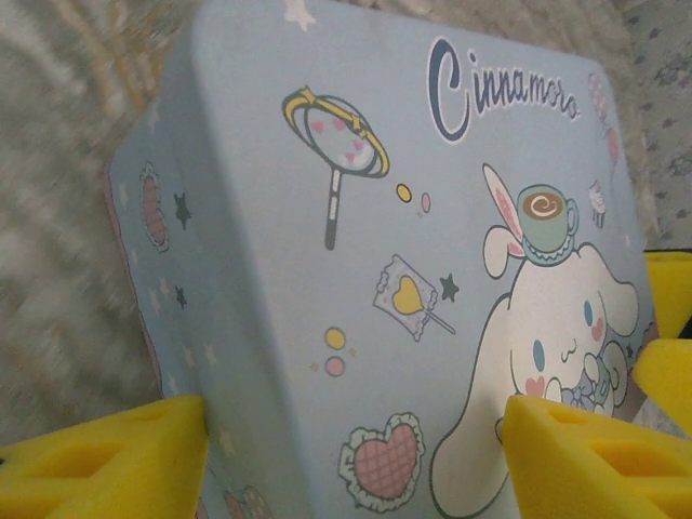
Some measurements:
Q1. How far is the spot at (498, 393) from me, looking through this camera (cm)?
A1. Approximately 9.3cm.

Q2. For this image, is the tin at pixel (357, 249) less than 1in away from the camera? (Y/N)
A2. N.

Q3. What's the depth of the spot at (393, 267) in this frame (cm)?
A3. Approximately 7.5cm.

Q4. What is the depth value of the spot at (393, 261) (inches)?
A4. Approximately 2.9in.

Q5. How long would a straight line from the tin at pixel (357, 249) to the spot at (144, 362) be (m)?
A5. Approximately 0.080m.

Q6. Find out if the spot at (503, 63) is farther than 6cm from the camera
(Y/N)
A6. Y.

